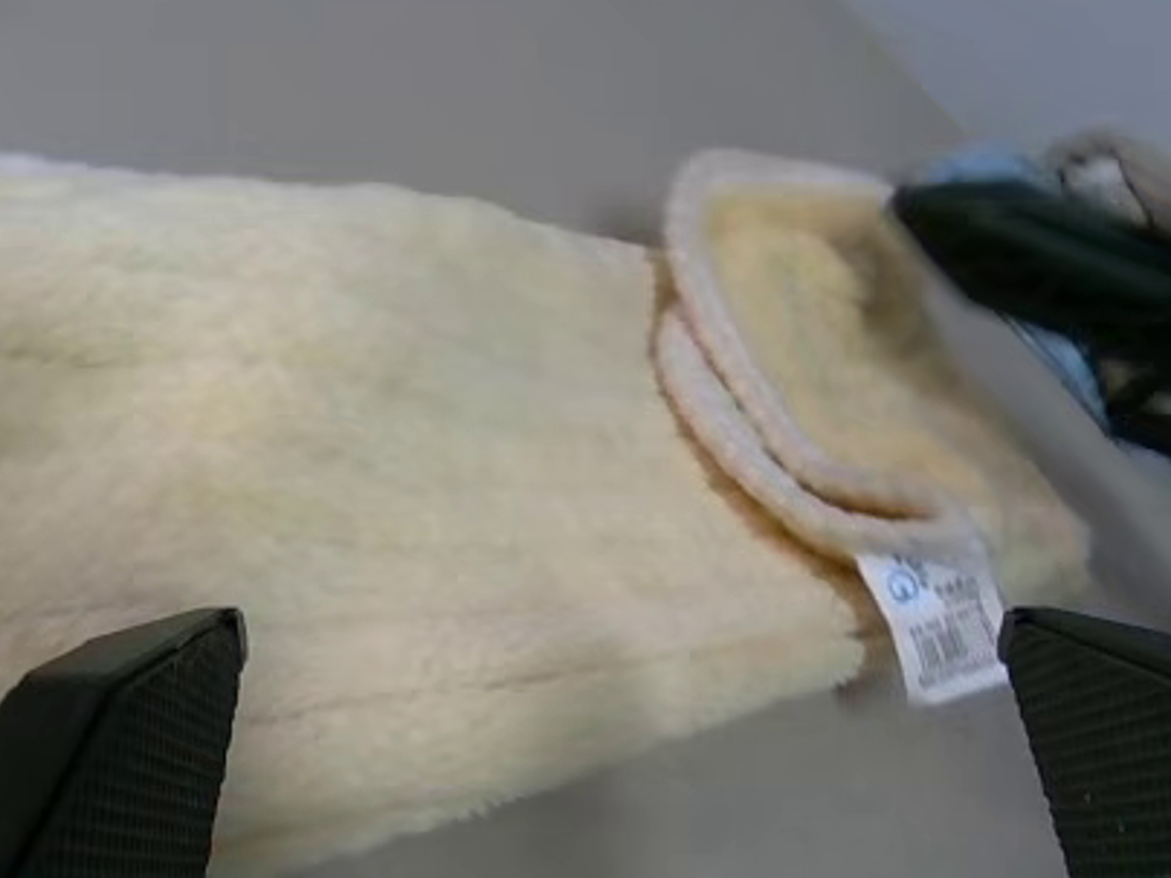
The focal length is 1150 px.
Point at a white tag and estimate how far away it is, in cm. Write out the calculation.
Location: (940, 609)
Edge pixels: (921, 559), (966, 694)
Size in the image = √((966 − 921)² + (694 − 559)²) = 142 px
Physical size ≈ 3.0 cm
Distance from the camera = focal length × physical size ÷ size in the image = 1150 × 3.0 ÷ 142 = 24.3 cm
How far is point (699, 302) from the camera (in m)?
0.260
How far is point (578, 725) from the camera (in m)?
0.181
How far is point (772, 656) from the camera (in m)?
0.222
